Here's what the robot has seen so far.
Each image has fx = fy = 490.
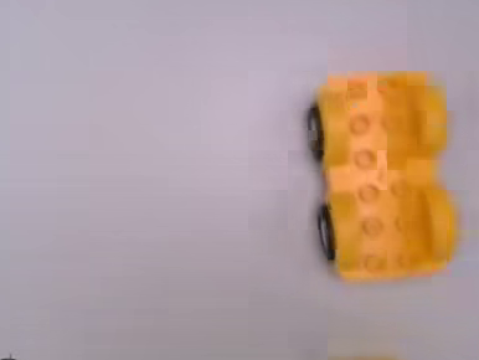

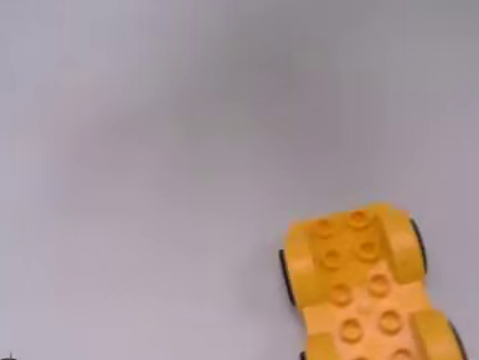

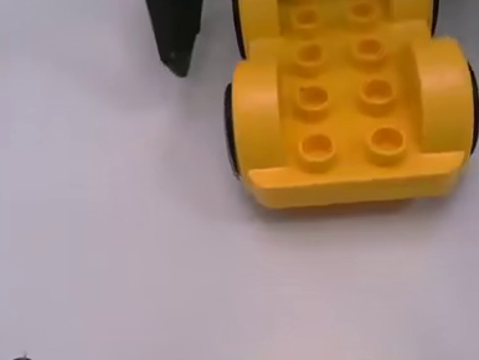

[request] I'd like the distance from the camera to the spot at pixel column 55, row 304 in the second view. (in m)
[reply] The scene depth at the spot at pixel column 55, row 304 in the second view is 0.253 metres.
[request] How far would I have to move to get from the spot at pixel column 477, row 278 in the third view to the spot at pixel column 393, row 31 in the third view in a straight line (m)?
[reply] The straight-line distance between the spot at pixel column 477, row 278 in the third view and the spot at pixel column 393, row 31 in the third view is 0.071 metres.
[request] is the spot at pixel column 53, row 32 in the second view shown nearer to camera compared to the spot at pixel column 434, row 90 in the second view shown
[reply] no
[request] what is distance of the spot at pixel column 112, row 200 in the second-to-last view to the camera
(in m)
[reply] Looking through the camera, the spot at pixel column 112, row 200 in the second-to-last view is about 0.284 metres away.
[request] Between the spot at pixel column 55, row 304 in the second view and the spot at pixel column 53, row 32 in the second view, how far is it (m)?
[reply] The spot at pixel column 55, row 304 in the second view lies at a distance from the spot at pixel column 53, row 32 in the second view of about 0.237 metres.
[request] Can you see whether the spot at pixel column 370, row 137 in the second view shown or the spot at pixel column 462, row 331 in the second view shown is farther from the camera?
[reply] Between the spot at pixel column 370, row 137 in the second view shown and the spot at pixel column 462, row 331 in the second view shown, the one lying at greater depth is the spot at pixel column 370, row 137 in the second view shown.
